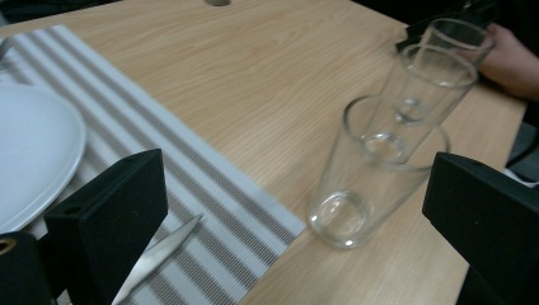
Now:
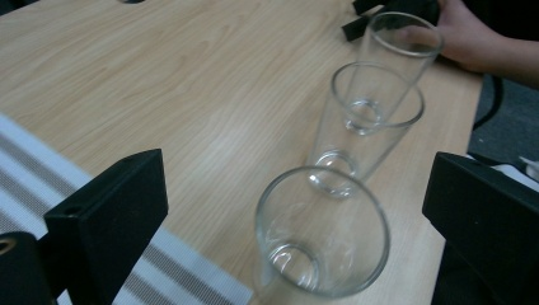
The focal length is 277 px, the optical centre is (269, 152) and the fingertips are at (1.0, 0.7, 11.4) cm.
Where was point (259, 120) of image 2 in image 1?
[319, 102]
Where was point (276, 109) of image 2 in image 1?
[333, 97]
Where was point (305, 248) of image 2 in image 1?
[355, 199]
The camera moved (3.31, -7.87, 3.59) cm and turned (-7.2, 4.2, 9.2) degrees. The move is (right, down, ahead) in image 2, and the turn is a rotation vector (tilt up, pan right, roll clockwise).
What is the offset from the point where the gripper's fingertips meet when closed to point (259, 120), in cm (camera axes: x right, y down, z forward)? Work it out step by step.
Same point in image 1: (319, 102)
Lens distortion: small
Without the rotation = (319, 102) rotated by (7.2, -4.2, -9.2) degrees = (288, 60)
Shift in y = 60 - 120 = -60 px
Pixels from centre = 60 - 152 = -92 px
Depth = (focal length × move down - pixels from centre × move ahead) / shift = (277 × (-7.87) - (-92) × 3.59) / (-60) = (-2179.99 - (-330.28)) / (-60) = -1849.71 / (-60) = 30.8 cm
Right of the camera = (x - centre x) × depth / focal length = (259 - 269) × 30.8 / 277 = -1.1 cm
Down from the camera = (y - centre y) × depth / focal length = (120 - 152) × 30.8 / 277 = -3.6 cm
From the fingertips = (right, down, depth) - fingertips = (-1.1, -3.6, 30.8) - (1.0, 0.7, 11.4) = (-2.1, -4.3, 19.4) cm
Between the fingers? no
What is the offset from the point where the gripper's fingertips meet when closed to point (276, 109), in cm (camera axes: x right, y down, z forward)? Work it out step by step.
Same point in image 1: (333, 97)
Lens distortion: small
Without the rotation = (333, 97) rotated by (7.2, -4.2, -9.2) degrees = (301, 53)
Shift in y = 53 - 109 = -56 px
Pixels from centre = 53 - 152 = -99 px
Depth = (focal length × move down - pixels from centre × move ahead) / shift = (277 × (-7.87) - (-99) × 3.59) / (-56) = (-2179.99 - (-355.41)) / (-56) = -1824.58 / (-56) = 32.6 cm
Right of the camera = (x - centre x) × depth / focal length = (276 - 269) × 32.6 / 277 = 0.8 cm
Down from the camera = (y - centre y) × depth / focal length = (109 - 152) × 32.6 / 277 = -5.1 cm
From the fingertips = (right, down, depth) - fingertips = (0.8, -5.1, 32.6) - (1.0, 0.7, 11.4) = (-0.2, -5.8, 21.2) cm
Between the fingers? no
